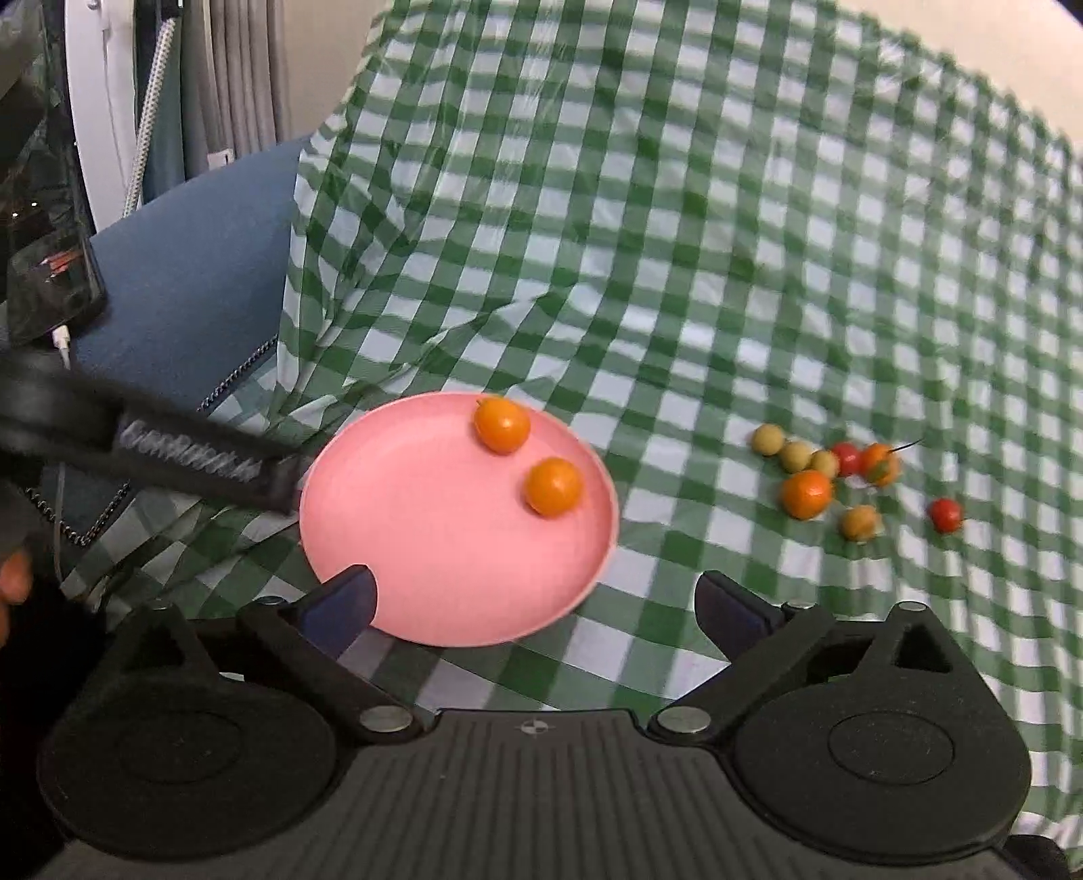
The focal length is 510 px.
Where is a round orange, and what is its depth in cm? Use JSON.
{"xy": [554, 480], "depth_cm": 31.5}
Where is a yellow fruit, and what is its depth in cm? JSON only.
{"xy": [769, 438], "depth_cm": 38.8}
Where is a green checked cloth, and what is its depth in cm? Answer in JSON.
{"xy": [675, 227], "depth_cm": 49.1}
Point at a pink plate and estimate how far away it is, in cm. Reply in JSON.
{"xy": [404, 493], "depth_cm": 32.9}
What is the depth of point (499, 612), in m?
0.277
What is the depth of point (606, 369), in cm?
44.8
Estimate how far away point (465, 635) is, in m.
0.256
